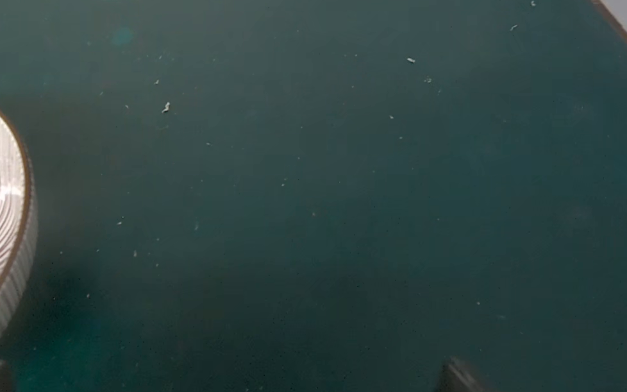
**Question:** From where this photo was taken, how far away is the spot at pixel (x=111, y=24)? Tell me briefly.
**Answer:** Roughly 23.8 cm.

**Question:** In this picture, how far from the camera is the spot at pixel (x=318, y=375)? Tell me briefly.
**Answer:** Around 16.4 cm.

**Question:** What depth would a depth sensor at the camera report for the spot at pixel (x=253, y=21)? Tell me briefly.
**Answer:** Looks like 25.9 cm.

**Question:** Report the depth value at the spot at pixel (x=369, y=318). Tell me briefly.
**Answer:** Depth: 17.9 cm.

**Question:** Pick the nearer of the spot at pixel (x=270, y=330) and the spot at pixel (x=147, y=135). Tell me briefly.
**Answer:** The spot at pixel (x=270, y=330).

**Question:** Depth estimate for the spot at pixel (x=229, y=208), please. Answer in a sentence.
**Answer:** I'd estimate 19.0 cm.

**Question:** what is distance between the spot at pixel (x=318, y=375) and the spot at pixel (x=229, y=208)
Tell me briefly.
**Answer:** Just about 7.0 cm.

